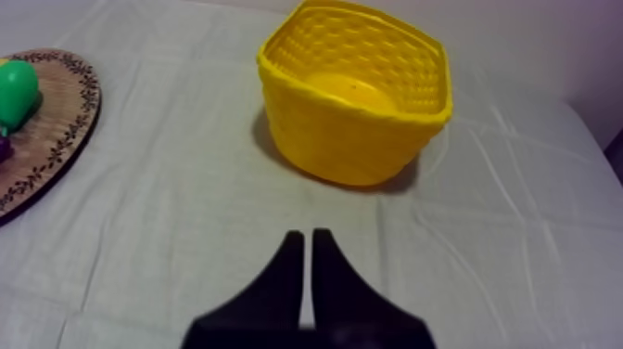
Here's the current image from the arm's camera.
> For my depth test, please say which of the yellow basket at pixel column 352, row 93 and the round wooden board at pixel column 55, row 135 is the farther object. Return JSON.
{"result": "yellow basket"}
